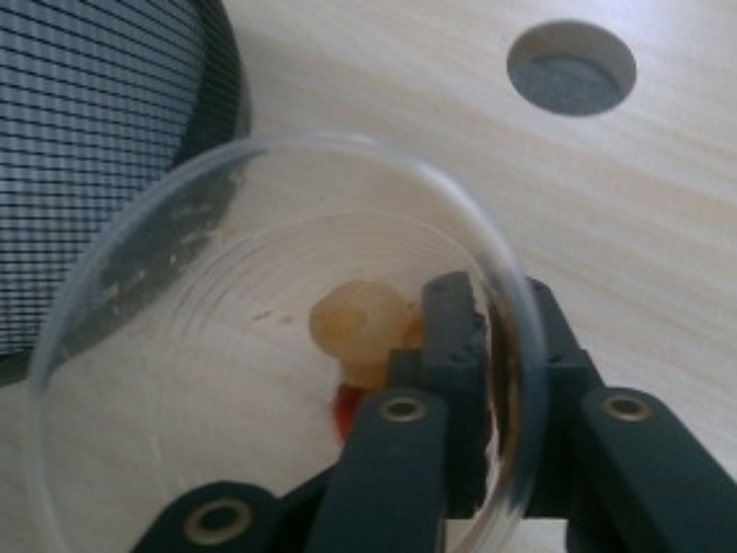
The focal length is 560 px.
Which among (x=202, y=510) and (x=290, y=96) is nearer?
(x=202, y=510)

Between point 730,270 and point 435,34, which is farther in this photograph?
point 435,34

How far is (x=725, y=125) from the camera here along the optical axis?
19.2cm

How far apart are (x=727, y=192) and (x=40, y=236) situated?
20.7cm

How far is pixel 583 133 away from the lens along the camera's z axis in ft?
0.650

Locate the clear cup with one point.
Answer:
(280, 357)

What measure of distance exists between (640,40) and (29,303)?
22.9 cm

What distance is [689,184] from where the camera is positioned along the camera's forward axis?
0.184 m

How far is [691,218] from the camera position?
0.179m

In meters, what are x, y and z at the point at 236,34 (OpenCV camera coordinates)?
(-0.053, -0.099, 0.237)

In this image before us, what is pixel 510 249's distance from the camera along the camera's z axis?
0.172 m

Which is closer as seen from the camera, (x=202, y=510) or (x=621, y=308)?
(x=202, y=510)

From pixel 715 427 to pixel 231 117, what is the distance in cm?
18.6

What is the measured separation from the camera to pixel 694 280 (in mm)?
171

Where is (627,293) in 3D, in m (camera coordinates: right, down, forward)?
(0.083, 0.005, 0.172)

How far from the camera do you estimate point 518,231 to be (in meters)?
0.185

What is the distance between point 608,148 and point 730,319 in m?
0.072

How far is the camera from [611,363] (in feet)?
0.536
